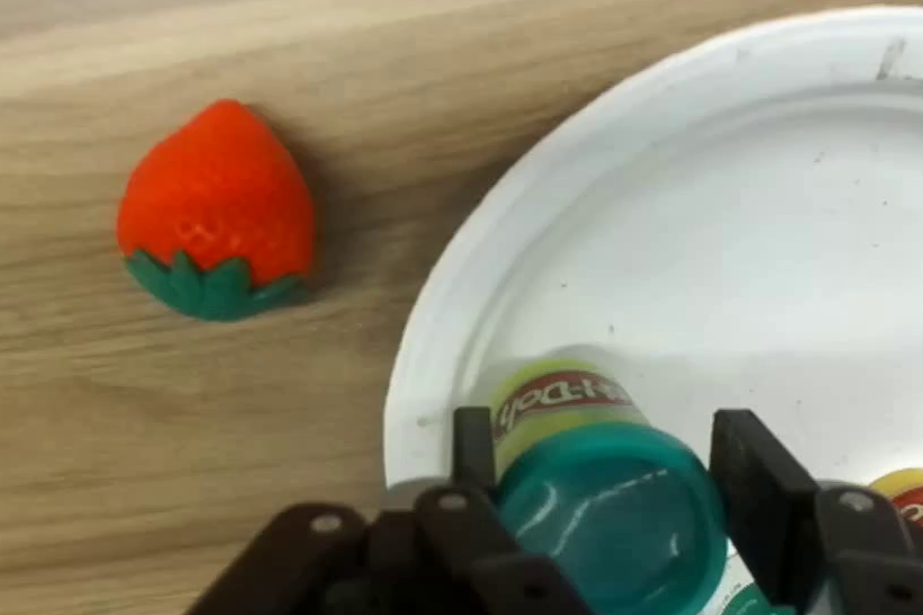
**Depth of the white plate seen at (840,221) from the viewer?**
Approximately 21.0 centimeters

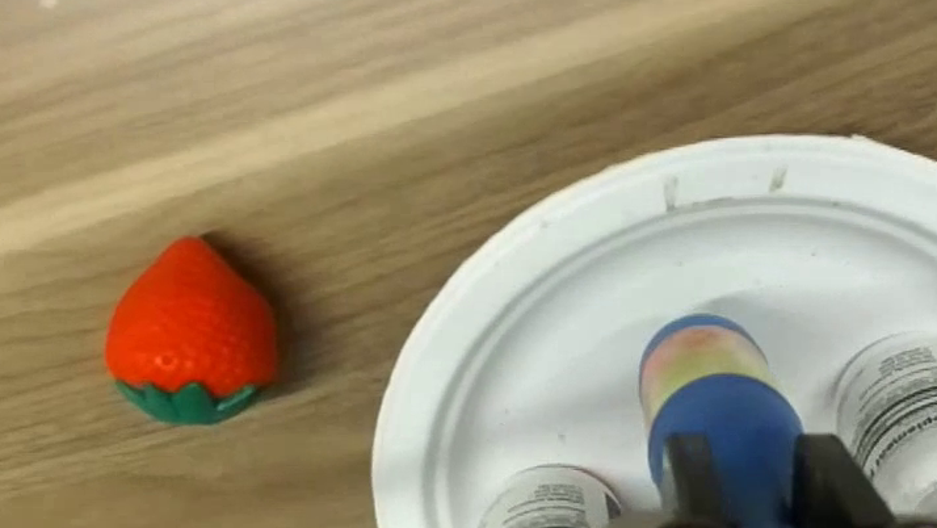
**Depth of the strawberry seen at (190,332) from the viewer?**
Approximately 24.1 centimeters

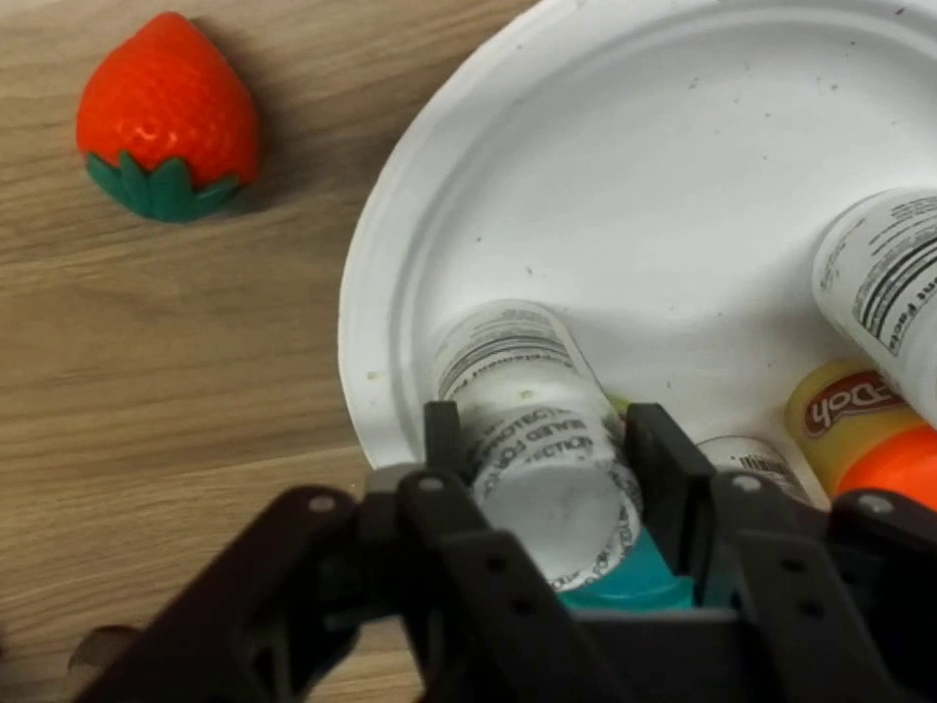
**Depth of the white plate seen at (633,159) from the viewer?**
Approximately 19.9 centimeters

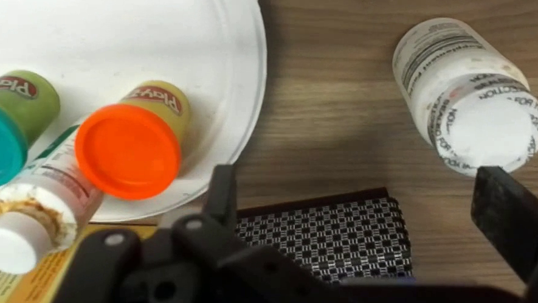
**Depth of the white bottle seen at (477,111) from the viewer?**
Approximately 16.1 centimeters

